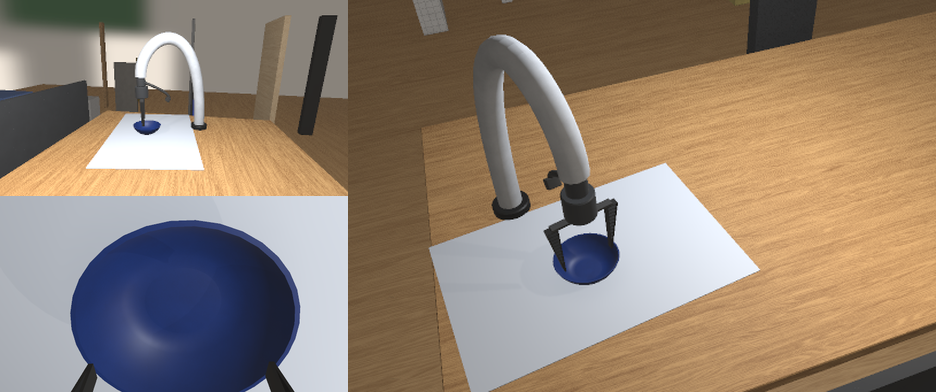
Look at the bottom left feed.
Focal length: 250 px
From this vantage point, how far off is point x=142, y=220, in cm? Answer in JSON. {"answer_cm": 16.0}
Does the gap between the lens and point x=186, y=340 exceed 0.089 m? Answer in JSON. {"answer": true}
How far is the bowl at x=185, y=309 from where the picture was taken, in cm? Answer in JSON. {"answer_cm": 19.0}
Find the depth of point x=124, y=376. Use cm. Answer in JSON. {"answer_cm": 18.4}
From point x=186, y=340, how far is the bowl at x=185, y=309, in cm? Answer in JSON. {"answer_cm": 3.0}
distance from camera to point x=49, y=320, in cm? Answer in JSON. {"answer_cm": 20.0}
